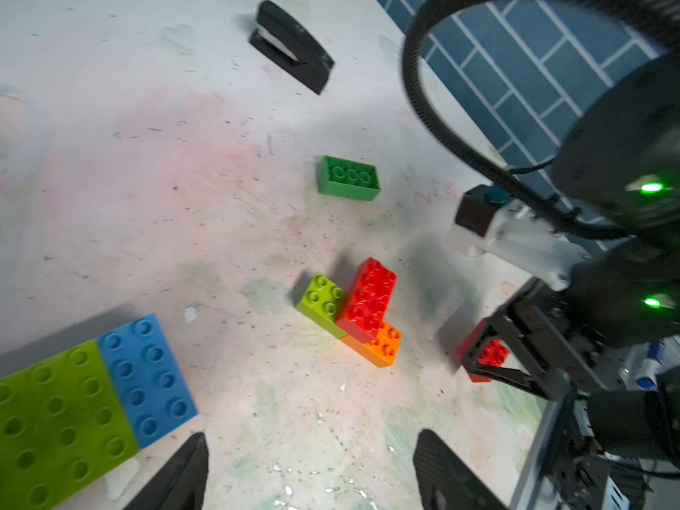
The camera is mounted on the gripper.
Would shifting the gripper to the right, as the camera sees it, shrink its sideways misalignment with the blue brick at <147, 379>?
no

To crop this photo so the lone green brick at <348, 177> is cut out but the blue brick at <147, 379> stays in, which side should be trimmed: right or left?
right

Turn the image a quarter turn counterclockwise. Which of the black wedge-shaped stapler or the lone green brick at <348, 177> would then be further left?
the black wedge-shaped stapler

